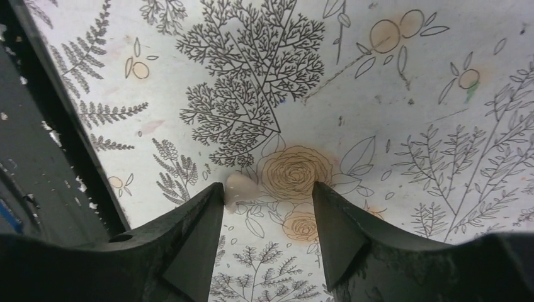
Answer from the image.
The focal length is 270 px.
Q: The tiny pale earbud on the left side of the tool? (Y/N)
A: Y
